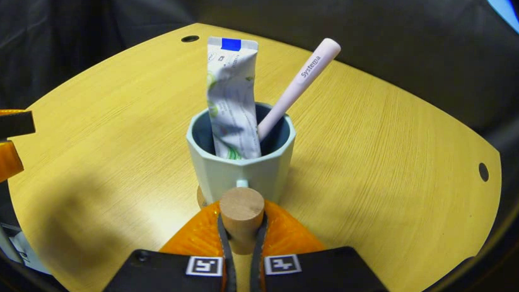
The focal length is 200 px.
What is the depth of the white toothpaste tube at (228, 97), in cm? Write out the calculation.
Real size: about 2.8 cm
Edge pixels: (207, 98), (253, 97)
Apparent size = sqrt((253 - 207)^2 + (98 - 97)^2) = 46 px
Depth = focal length * real size / apparent size = 200 * 2.8 / 46 = 12.2 cm
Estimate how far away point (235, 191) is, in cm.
9.0
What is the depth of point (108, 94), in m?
0.312
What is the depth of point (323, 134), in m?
0.229
